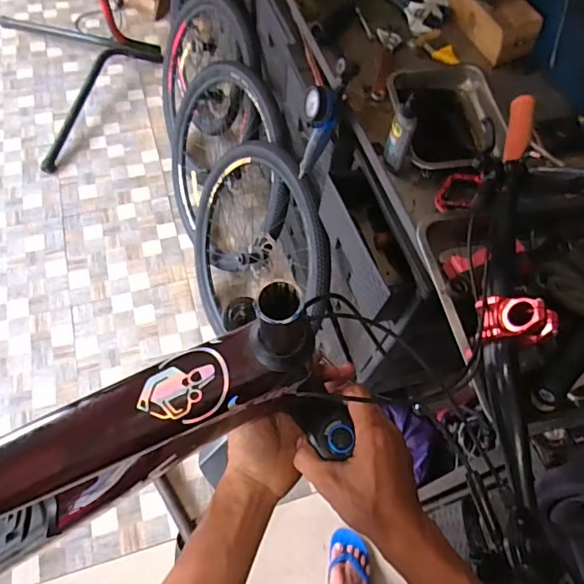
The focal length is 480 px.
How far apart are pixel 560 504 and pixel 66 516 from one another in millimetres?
504

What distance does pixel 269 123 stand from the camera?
4.421 ft

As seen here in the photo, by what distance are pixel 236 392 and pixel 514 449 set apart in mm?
326

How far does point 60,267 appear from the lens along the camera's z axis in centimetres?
170.0

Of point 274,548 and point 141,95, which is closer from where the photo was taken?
point 274,548

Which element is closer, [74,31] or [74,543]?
[74,543]

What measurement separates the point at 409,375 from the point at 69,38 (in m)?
2.25

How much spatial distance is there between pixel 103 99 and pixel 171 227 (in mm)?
770

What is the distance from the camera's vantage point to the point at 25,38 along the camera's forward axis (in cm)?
230.8

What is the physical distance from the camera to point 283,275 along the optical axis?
67.95 inches

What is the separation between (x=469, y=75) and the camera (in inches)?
35.53

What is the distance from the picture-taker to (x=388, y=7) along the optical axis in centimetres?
106.0

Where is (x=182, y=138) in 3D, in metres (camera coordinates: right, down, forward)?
(-0.395, -0.555, 1.731)

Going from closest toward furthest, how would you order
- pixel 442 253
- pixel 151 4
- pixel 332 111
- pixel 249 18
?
1. pixel 442 253
2. pixel 332 111
3. pixel 249 18
4. pixel 151 4

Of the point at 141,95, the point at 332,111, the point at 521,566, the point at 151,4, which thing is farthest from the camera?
the point at 151,4

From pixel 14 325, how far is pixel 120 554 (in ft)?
2.62

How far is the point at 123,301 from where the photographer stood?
164.6cm

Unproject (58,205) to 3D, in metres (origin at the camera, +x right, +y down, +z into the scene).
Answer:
(-0.894, -0.332, 1.835)

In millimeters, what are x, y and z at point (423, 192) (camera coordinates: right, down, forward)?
(226, -170, 820)

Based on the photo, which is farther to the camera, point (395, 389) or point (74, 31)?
point (74, 31)

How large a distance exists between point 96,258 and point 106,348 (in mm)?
359

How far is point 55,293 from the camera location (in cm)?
164.5

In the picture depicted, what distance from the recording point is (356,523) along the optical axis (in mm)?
397
